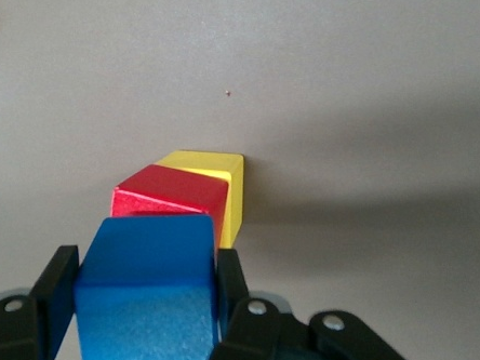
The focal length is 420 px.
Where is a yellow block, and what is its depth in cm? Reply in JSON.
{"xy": [224, 165], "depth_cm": 25.3}
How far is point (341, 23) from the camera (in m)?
0.253
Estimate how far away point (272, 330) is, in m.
0.106
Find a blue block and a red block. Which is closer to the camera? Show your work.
Blue block: at (145, 292), depth ≈ 13.6 cm
Red block: at (159, 191), depth ≈ 20.4 cm
Depths: 13.6 < 20.4
Closer: blue block
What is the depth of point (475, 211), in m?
0.244
